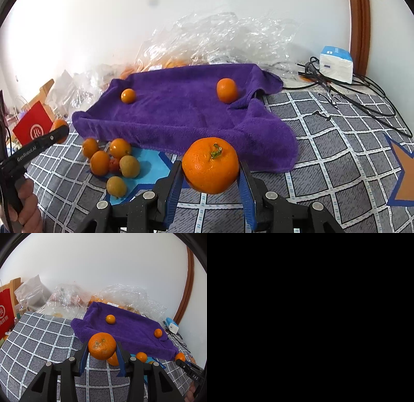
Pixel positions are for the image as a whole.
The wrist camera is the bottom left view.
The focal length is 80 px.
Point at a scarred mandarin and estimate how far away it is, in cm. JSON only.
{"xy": [102, 345], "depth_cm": 9.8}
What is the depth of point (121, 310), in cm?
35.2
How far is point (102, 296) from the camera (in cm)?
39.0
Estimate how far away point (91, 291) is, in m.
0.450
